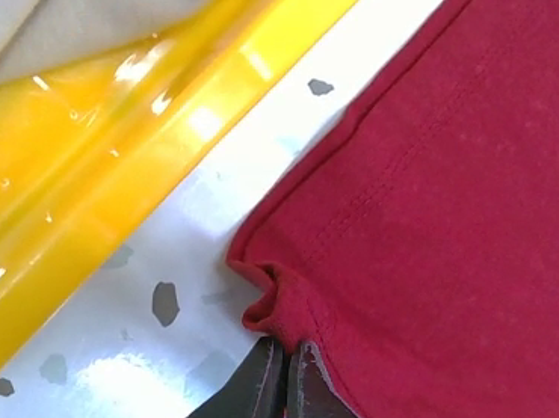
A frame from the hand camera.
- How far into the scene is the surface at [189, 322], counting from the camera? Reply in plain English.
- 18.5 cm, roughly.
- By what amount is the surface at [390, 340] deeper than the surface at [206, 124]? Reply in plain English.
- 9.5 cm more distance.
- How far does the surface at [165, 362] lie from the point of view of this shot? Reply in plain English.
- The camera is 18.4 cm from the surface at [165, 362].
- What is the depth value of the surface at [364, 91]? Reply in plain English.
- It's 19.5 cm away.
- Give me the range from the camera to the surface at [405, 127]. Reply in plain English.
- 20.1 cm from the camera.
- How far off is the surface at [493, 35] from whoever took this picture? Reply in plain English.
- 20.9 cm.
